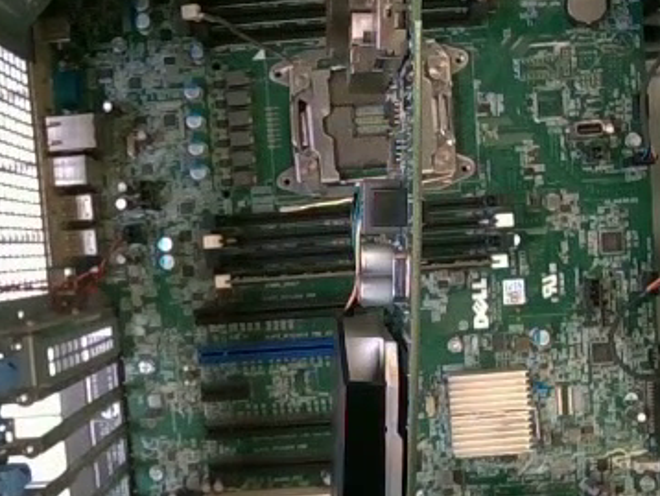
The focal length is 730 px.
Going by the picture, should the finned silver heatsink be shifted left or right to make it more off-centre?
right
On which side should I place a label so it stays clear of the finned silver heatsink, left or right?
left
